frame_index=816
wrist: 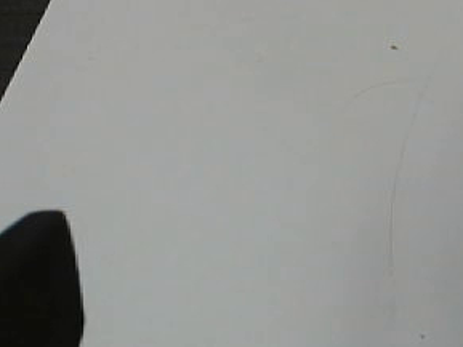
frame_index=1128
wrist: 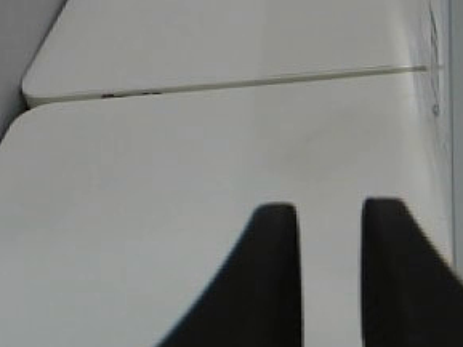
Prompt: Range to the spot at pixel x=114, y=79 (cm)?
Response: 73.5 centimetres

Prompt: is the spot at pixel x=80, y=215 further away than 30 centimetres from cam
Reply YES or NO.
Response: YES

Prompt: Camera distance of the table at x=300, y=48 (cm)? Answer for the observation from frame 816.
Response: 50.5 centimetres

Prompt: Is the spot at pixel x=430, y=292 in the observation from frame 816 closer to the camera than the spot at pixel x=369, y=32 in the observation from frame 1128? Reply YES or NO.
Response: YES

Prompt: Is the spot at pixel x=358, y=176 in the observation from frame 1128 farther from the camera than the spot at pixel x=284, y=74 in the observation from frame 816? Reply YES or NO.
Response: YES

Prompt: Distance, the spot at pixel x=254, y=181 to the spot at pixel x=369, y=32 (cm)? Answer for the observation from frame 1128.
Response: 21.7 centimetres

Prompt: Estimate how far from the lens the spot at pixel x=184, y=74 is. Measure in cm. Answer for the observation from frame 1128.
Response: 72.2 centimetres

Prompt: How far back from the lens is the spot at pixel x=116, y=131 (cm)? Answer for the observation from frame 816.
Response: 49.7 centimetres

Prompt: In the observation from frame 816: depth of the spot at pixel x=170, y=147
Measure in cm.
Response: 48.0 centimetres

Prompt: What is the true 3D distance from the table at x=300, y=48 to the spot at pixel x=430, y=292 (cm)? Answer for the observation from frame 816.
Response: 18.7 centimetres

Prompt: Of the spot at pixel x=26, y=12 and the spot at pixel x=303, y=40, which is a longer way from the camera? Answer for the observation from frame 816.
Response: the spot at pixel x=26, y=12

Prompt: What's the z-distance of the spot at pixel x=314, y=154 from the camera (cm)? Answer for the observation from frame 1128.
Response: 60.2 centimetres

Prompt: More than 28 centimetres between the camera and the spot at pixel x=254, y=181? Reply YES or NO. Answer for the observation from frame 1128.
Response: YES

